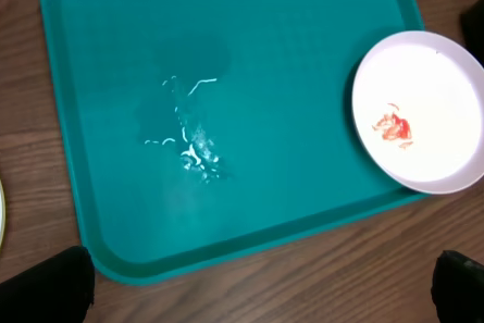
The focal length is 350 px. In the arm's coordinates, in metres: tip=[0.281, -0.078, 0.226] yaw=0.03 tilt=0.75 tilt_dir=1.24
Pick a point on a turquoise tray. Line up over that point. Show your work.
Turquoise tray: pixel (210, 42)
Going straight down, the gripper lands at: (178, 237)
Gap right in the picture ≈ 0.019 m
Gap up in the picture ≈ 0.191 m
Picture right, in the arm's axes = (cos(yaw), sin(yaw)) = (cos(0.03), sin(0.03)) = (1.000, 0.030)
Picture up, in the arm's axes = (-sin(yaw), cos(yaw)) = (-0.030, 1.000)
Move = gap right · picture right + gap up · picture up = 0.019 · (1.000, 0.030) + 0.191 · (-0.030, 1.000) = (0.013, 0.192) m
Goal = tip + move = (0.281, -0.078) + (0.013, 0.192) = (0.294, 0.114) m
Length of the move = √(0.013² + 0.192²) = 0.192 m
Lined up to begin with (within 0.02 m)? 0.192 ≥ 0.02, so no
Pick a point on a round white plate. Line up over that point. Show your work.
Round white plate: pixel (422, 82)
Going straight down, the gripper lands at: (178, 237)
Gap right in the picture ≈ 0.270 m
Gap up in the picture ≈ 0.179 m
Picture right, in the arm's axes = (cos(yaw), sin(yaw)) = (cos(0.03), sin(0.03)) = (1.000, 0.030)
Picture up, in the arm's axes = (-sin(yaw), cos(yaw)) = (-0.030, 1.000)
Move = gap right · picture right + gap up · picture up = 0.270 · (1.000, 0.030) + 0.179 · (-0.030, 1.000) = (0.265, 0.187) m
Goal = tip + move = (0.281, -0.078) + (0.265, 0.187) = (0.546, 0.109) m
Length of the move = √(0.265² + 0.187²) = 0.324 m
Lined up to begin with (within 0.02 m)? 0.324 ≥ 0.02, so no
